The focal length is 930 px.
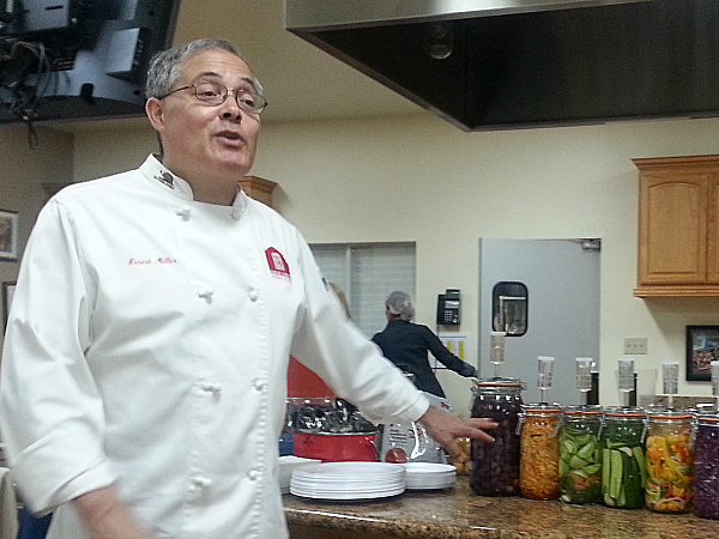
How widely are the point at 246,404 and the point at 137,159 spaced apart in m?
5.58

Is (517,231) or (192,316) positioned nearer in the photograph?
(192,316)

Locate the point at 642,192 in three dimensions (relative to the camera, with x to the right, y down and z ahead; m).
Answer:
(1.64, -0.45, 5.34)

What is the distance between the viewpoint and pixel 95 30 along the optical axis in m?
2.62

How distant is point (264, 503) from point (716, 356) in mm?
4368

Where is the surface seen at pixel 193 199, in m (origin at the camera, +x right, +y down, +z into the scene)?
(-0.30, -0.13, 1.66)

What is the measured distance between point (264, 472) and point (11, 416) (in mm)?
447

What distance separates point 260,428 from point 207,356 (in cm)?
17

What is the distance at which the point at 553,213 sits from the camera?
579cm

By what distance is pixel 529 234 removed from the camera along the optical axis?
5.83 meters

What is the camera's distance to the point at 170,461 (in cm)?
147

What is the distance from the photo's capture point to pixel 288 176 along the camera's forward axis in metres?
6.47

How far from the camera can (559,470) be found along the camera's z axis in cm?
208

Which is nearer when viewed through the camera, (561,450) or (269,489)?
(269,489)

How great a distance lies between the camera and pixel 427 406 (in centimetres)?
190

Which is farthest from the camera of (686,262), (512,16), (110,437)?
(686,262)

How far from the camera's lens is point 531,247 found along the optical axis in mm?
5781

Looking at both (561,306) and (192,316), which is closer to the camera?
(192,316)

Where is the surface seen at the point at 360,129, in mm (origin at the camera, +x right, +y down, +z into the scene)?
(4, -953, 6316)

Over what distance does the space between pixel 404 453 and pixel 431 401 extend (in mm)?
170

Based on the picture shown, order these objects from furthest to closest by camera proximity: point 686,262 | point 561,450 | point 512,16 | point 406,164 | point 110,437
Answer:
point 406,164
point 686,262
point 561,450
point 512,16
point 110,437

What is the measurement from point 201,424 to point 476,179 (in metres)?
4.70

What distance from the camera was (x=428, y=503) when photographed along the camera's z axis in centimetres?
205
